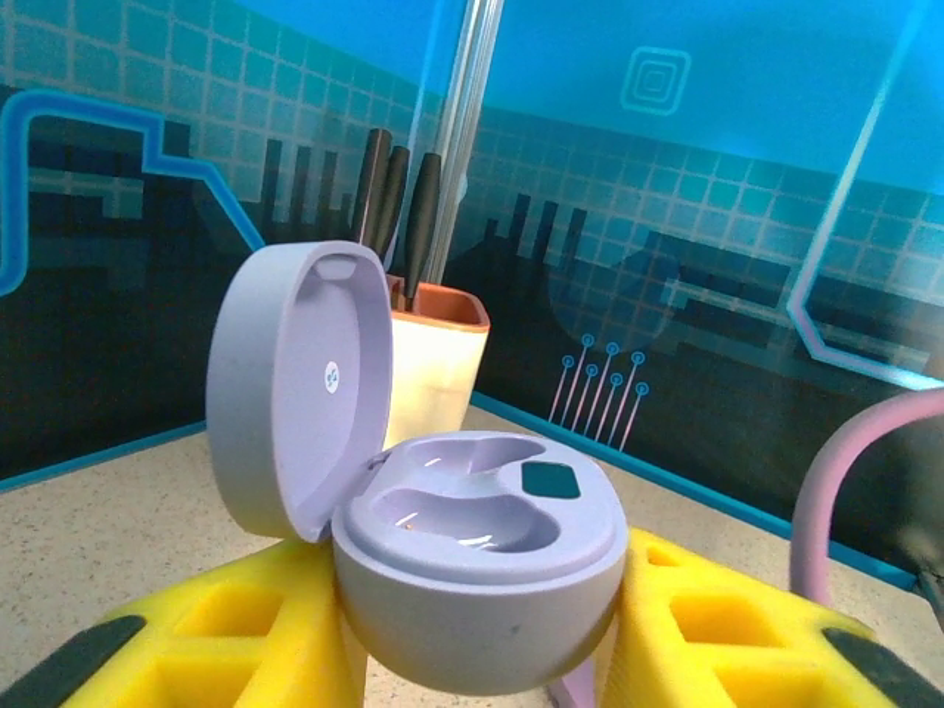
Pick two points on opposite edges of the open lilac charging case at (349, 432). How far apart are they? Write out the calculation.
Real span ≈ 5.8 cm
Opposite edges: (221, 310), (585, 656)
Apparent span = √((585 − 221)² + (656 − 310)²) = 502 px
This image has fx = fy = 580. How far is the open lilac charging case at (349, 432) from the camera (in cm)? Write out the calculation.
Distance from the camera = focal length × real span / apparent span = 580 × 5.8 / 502 = 6.7 cm
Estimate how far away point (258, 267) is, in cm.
6.6
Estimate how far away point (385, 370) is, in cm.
11.0
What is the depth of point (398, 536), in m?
0.066
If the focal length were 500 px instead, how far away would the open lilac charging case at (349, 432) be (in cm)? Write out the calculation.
Distance from the camera = focal length × real span / apparent span = 500 × 5.8 / 502 = 5.8 cm
